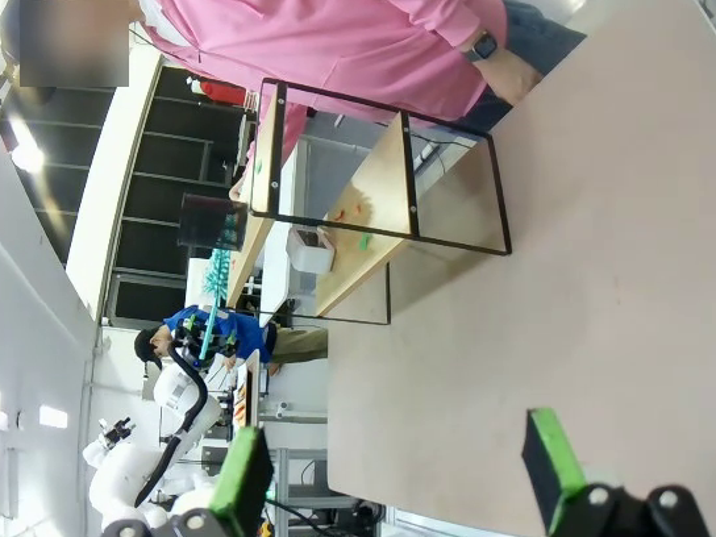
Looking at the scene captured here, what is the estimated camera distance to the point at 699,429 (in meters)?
0.335

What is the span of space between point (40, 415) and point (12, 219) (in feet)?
5.605

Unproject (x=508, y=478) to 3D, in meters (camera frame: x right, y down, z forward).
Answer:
(0.199, 0.269, 0.561)

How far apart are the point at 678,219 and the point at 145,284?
5693mm

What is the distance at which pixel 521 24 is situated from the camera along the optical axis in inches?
26.60

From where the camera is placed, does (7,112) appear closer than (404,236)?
No

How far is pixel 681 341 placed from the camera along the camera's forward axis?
0.375 metres

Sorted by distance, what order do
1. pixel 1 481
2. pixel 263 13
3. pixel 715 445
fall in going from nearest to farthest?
pixel 715 445
pixel 263 13
pixel 1 481

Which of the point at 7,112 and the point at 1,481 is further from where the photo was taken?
the point at 7,112

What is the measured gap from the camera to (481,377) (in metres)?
0.659

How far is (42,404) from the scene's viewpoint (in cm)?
324.3

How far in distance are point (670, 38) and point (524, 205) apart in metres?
0.301

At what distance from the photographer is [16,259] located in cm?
260.6

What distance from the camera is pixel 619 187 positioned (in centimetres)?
47.2

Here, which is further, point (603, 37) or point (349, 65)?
point (349, 65)

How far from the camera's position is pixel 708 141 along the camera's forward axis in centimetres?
36.3

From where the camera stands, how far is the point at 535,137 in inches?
24.13

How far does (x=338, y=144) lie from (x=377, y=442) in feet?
8.404

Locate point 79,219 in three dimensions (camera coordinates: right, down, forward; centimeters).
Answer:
(-336.7, -64.3, 514.9)

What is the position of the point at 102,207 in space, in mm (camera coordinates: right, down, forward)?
(-3101, -784, 5255)

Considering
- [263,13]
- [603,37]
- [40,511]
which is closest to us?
[603,37]

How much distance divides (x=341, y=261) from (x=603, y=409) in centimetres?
48.8

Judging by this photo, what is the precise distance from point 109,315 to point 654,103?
577.2 cm
